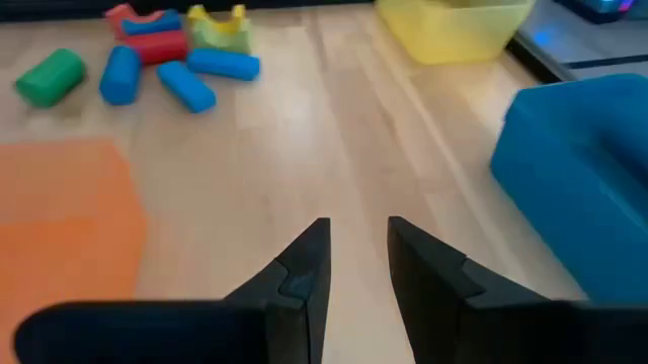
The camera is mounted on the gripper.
Using clock directions with 12 straight ahead, is the yellow bin at [449, 30] nearer 3 o'clock or 9 o'clock for someone in front of the camera facing it?

9 o'clock

Facing the lens head-on, would the yellow bin at [449, 30] be off to your left or right?

Left

